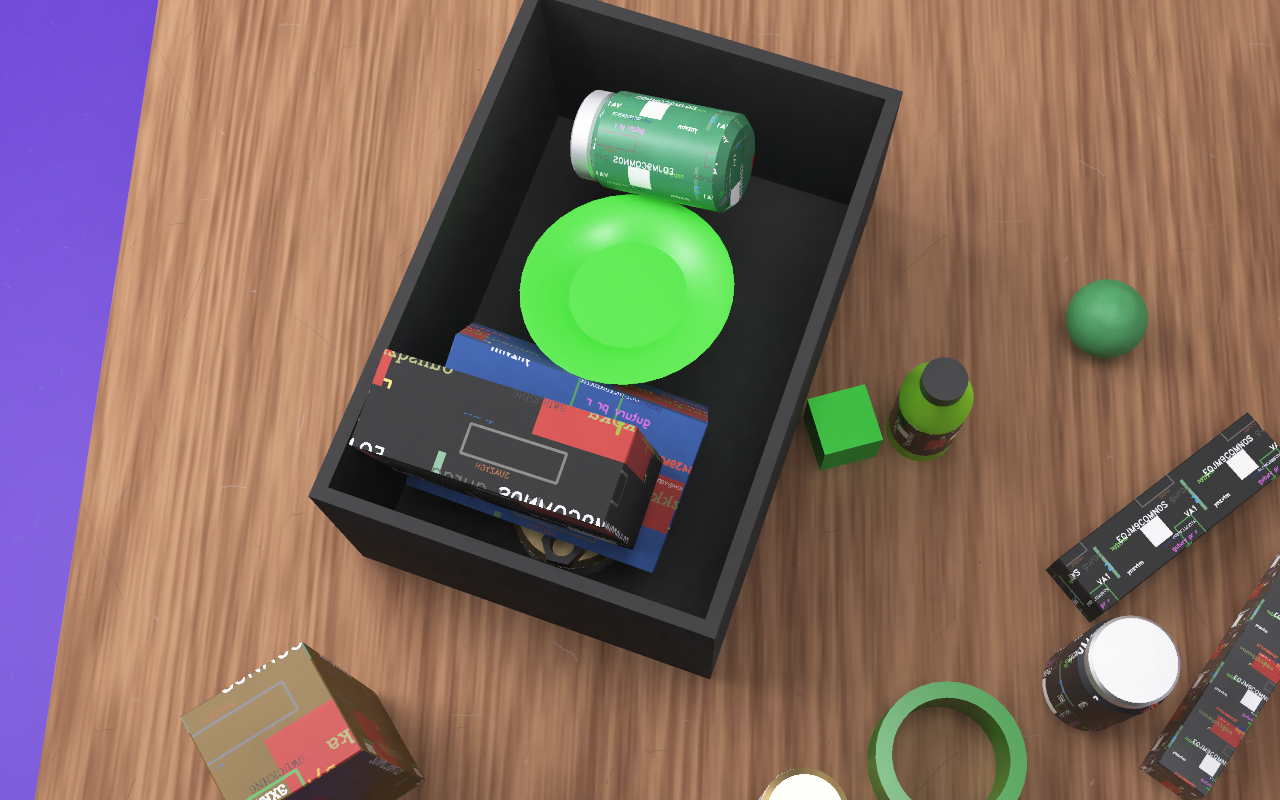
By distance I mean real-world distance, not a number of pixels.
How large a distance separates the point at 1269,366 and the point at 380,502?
64.5 centimetres

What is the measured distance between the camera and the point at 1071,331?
110.9 centimetres

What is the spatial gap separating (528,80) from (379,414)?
0.975ft

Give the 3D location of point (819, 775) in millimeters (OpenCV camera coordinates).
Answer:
(106, 222, 919)

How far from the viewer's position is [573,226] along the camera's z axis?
1.037m

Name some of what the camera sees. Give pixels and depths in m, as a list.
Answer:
- box [509,448]: 0.898 m
- plate [626,289]: 1.024 m

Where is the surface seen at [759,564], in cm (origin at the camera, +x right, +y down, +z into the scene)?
(8.4, 11.6, 109.4)

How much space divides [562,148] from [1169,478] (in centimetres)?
50.6

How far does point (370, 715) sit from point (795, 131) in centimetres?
49.2

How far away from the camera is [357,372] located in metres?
1.146

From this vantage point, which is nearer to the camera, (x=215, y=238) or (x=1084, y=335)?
(x=1084, y=335)

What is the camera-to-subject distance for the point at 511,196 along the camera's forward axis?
1.143 meters

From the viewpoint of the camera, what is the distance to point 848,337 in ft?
3.755

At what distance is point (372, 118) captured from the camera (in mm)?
1211

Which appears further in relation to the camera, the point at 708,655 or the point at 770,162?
the point at 770,162

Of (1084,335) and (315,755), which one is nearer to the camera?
(315,755)

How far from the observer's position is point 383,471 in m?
1.050

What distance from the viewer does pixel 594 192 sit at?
46.57 inches
